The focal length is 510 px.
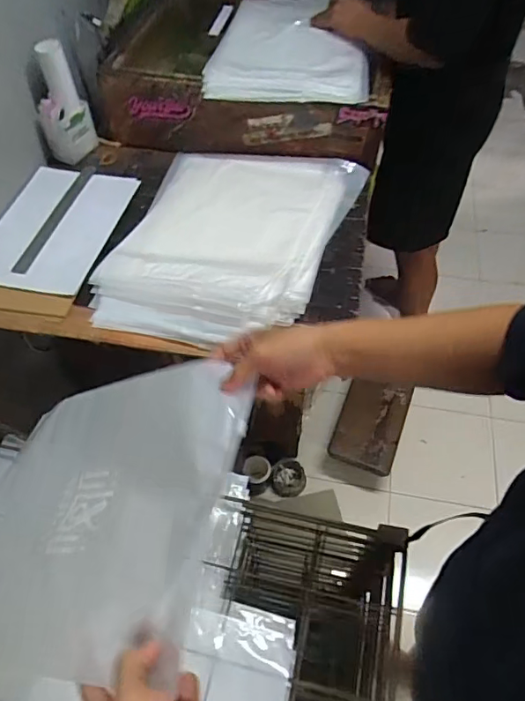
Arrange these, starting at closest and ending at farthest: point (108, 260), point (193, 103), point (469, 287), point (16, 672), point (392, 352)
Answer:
point (392, 352)
point (16, 672)
point (108, 260)
point (193, 103)
point (469, 287)

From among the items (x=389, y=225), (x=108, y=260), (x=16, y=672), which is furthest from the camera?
(x=389, y=225)

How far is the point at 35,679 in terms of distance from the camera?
1.978 feet

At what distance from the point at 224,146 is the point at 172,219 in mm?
245

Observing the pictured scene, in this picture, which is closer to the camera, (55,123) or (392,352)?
(392,352)

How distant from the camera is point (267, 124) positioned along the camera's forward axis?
3.282 feet

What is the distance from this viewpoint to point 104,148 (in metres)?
1.095

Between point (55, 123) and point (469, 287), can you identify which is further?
point (469, 287)

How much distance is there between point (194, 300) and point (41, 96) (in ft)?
1.786

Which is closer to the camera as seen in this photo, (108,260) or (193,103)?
(108,260)

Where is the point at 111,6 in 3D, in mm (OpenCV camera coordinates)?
(-285, -648, 946)

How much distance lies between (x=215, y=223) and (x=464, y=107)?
0.561 meters

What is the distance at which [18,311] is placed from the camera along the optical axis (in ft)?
2.761

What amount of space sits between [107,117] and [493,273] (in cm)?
145.7

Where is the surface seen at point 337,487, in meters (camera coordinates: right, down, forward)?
(0.207, 0.376, 1.408)

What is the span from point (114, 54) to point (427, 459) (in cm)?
127.5

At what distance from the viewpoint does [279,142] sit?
1028 mm

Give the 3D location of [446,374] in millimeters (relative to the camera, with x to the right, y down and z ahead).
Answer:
(178, 23, 494)

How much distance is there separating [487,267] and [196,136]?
1.298m

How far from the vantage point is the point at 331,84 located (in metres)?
0.964

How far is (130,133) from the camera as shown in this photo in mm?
1073

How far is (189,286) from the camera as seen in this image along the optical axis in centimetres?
80.7

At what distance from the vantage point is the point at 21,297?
0.850 meters
